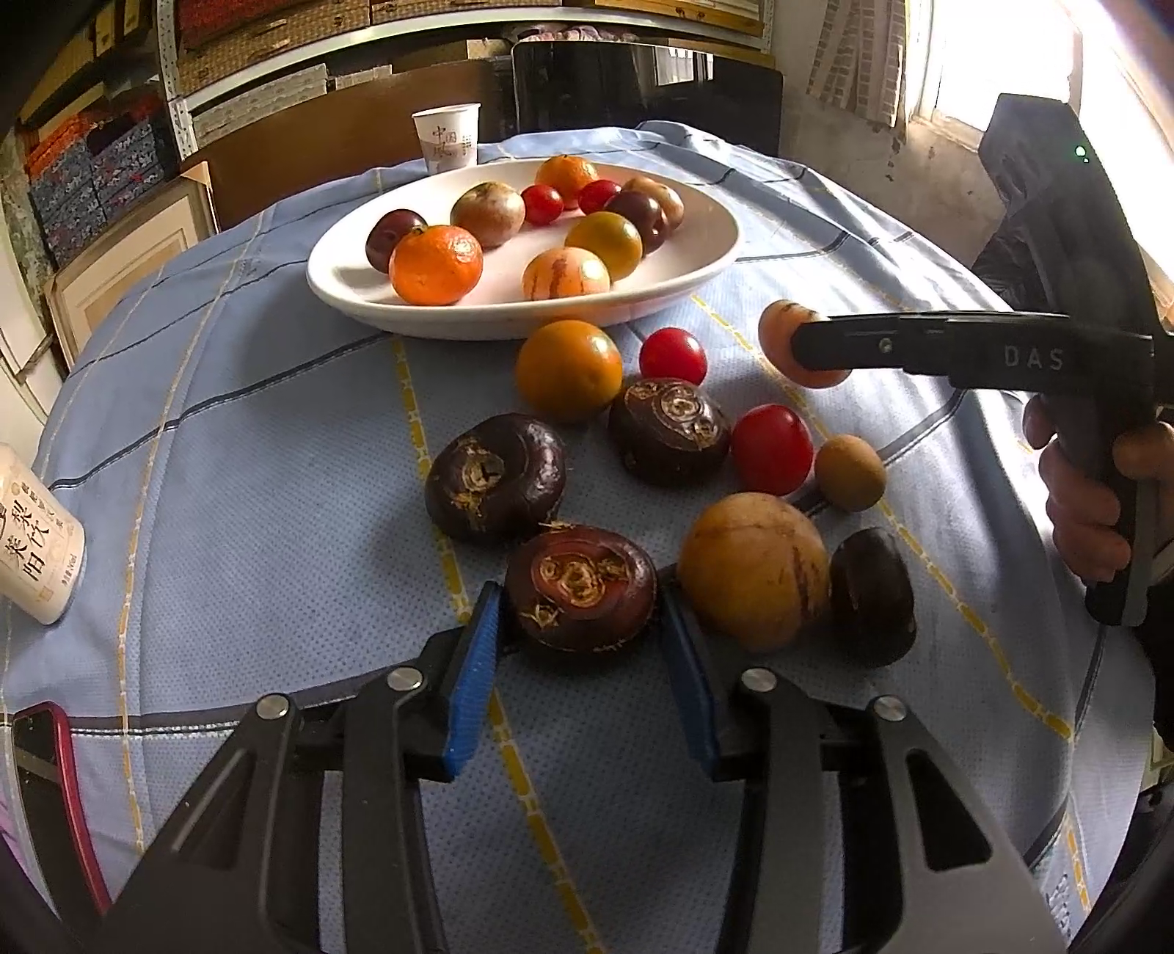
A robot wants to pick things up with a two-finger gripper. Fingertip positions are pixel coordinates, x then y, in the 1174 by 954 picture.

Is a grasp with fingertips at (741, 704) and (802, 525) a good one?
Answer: Yes

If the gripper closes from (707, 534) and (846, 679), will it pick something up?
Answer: No

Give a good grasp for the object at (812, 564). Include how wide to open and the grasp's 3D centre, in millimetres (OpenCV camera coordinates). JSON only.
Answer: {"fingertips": [[721, 487], [802, 699]], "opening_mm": 73, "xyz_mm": [54, 30, 124]}

